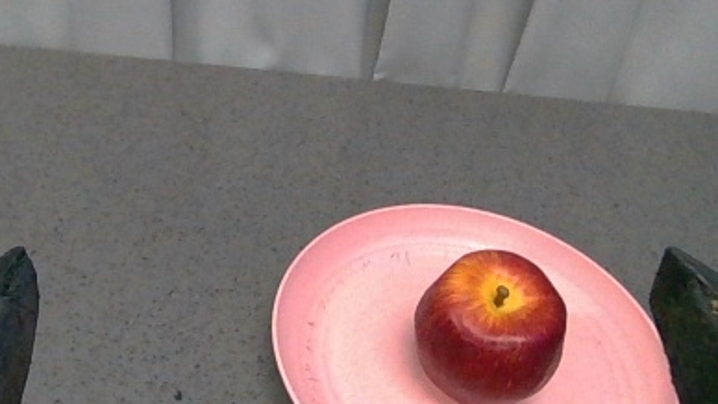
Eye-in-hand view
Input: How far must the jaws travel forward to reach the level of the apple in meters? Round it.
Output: 0.20
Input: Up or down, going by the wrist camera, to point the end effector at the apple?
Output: down
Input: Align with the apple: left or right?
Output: right
